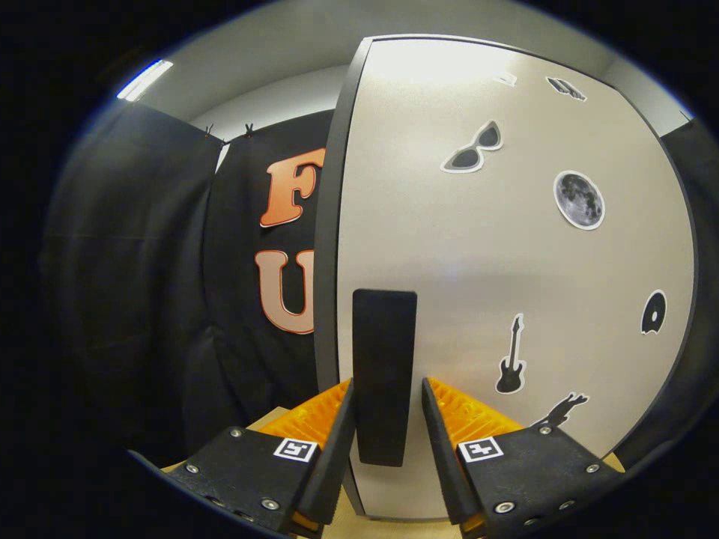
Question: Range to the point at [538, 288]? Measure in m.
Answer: 0.12

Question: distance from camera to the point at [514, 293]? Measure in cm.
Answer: 13

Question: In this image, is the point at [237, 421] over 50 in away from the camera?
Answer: No.

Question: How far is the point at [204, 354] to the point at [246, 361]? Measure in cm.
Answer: 18

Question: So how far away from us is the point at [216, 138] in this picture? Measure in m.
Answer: 0.86

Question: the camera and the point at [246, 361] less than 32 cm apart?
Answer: No.

